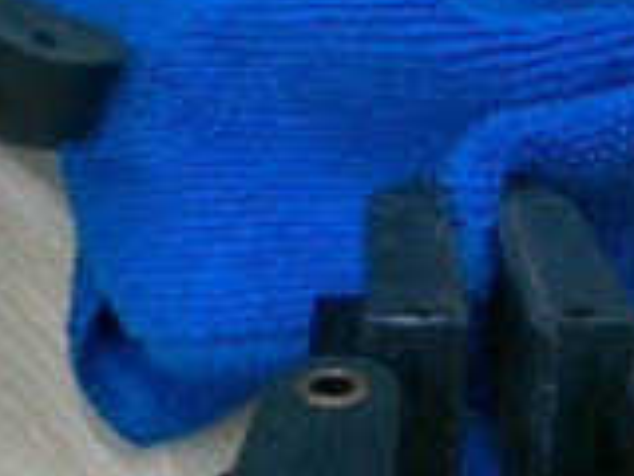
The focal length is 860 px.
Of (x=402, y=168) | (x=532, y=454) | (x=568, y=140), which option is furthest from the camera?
(x=402, y=168)

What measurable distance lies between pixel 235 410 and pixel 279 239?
5.1 cm

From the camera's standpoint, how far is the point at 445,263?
8.4cm

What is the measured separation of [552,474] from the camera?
75 mm

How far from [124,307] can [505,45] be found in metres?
0.078

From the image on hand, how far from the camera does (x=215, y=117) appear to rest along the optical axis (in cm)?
13.7

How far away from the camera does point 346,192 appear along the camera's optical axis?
0.126 meters

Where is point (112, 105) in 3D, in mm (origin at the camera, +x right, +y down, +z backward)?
(-32, -21, -140)

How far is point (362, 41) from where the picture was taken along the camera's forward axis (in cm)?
12.8

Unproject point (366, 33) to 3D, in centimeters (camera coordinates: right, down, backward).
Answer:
(0.8, -3.1, -12.7)

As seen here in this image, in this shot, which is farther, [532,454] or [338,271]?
[338,271]

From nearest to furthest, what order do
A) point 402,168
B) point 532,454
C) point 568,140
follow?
point 532,454
point 568,140
point 402,168

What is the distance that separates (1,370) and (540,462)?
13.5 cm

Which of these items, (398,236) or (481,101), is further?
(481,101)

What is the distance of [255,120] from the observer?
137 millimetres

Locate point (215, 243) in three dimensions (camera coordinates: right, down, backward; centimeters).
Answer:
(-1.6, 0.1, -13.8)

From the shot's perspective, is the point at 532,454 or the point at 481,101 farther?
the point at 481,101

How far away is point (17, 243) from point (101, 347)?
49mm

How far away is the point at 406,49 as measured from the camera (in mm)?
122

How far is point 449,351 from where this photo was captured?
0.075m

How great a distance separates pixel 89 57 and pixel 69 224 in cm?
8.4

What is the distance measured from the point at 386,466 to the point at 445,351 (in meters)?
0.017

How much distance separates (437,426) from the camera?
0.251 feet
